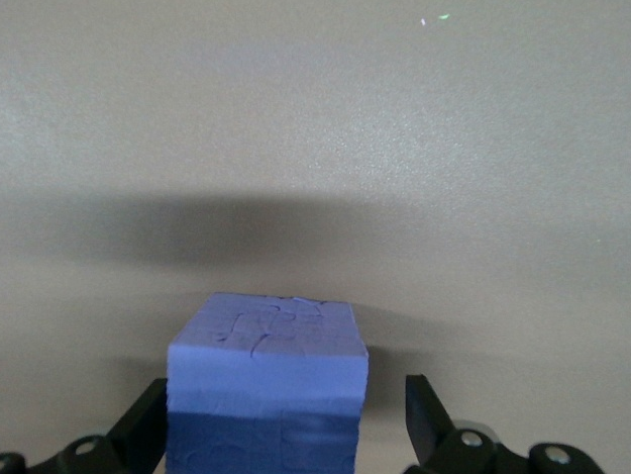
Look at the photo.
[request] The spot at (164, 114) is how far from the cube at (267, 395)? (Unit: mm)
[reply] 119 mm
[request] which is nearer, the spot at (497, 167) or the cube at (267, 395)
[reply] the cube at (267, 395)
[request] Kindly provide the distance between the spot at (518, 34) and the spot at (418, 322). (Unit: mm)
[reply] It comes to 127 mm.
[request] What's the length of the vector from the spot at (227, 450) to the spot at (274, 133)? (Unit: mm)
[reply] The distance is about 118 mm.
